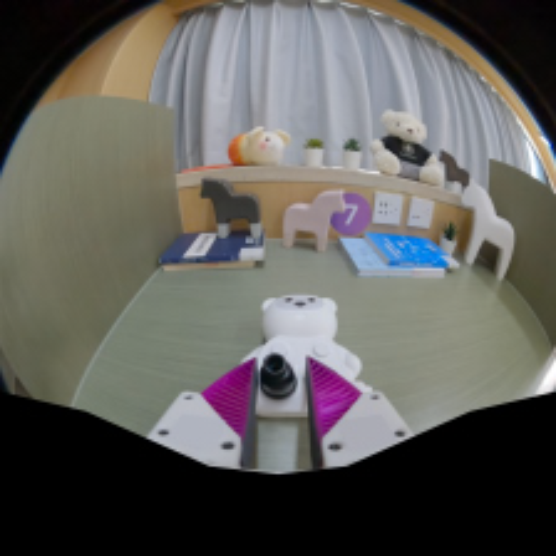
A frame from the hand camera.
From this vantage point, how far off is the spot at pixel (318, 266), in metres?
approximately 0.444 metres
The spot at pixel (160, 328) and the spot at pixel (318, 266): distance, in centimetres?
approximately 32.2 centimetres
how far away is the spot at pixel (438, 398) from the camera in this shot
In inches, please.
approximately 6.6 inches
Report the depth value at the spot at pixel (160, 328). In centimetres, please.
approximately 28.7 centimetres
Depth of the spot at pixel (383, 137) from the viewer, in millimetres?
approximately 511 millimetres
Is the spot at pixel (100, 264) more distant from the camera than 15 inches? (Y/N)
N
